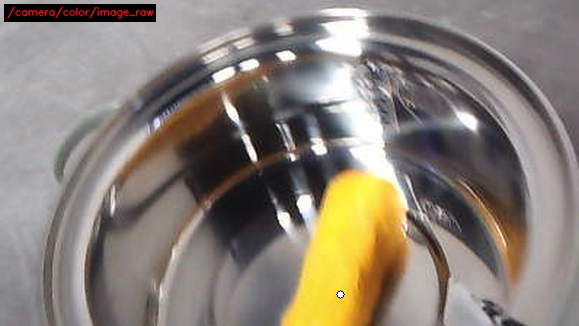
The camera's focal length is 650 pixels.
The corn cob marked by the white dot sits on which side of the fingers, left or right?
right
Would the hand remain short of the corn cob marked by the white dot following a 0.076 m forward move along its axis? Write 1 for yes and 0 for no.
1
